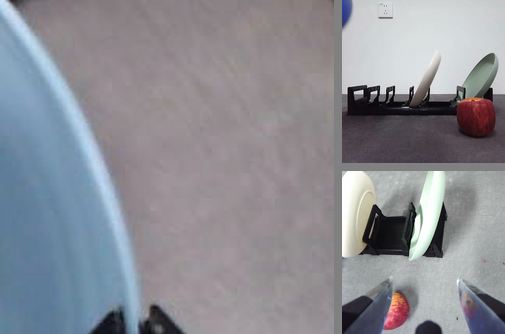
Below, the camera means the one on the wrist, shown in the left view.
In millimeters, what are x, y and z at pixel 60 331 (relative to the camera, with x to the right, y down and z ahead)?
(-25, 38, 163)

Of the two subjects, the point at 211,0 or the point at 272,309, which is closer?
the point at 272,309

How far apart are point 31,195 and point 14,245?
0.049 ft

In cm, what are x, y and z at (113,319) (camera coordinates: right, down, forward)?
(-0.9, 2.6, 12.1)

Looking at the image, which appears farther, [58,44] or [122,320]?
[58,44]

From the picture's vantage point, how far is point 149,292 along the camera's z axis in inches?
14.59

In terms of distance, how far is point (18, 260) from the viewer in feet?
0.555

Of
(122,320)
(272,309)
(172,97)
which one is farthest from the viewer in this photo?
(172,97)

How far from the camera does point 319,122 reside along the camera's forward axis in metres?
0.405

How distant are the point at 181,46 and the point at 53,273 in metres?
0.278

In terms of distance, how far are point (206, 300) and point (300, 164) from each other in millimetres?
92

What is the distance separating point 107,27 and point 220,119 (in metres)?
0.090

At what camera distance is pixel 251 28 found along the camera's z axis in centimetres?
42.7

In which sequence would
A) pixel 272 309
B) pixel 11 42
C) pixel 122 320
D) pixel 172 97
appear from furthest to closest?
pixel 172 97 > pixel 272 309 > pixel 11 42 > pixel 122 320

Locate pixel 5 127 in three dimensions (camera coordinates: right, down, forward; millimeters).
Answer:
(-37, -9, 161)

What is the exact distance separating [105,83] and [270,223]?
0.412 ft

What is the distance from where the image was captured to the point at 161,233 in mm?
381

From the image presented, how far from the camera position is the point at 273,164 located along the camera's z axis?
15.59 inches

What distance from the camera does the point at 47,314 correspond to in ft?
0.541

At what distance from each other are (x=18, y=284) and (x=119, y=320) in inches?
2.23

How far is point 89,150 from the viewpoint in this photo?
14.8 centimetres

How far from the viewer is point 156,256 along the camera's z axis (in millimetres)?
376

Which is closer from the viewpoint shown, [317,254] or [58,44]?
[317,254]
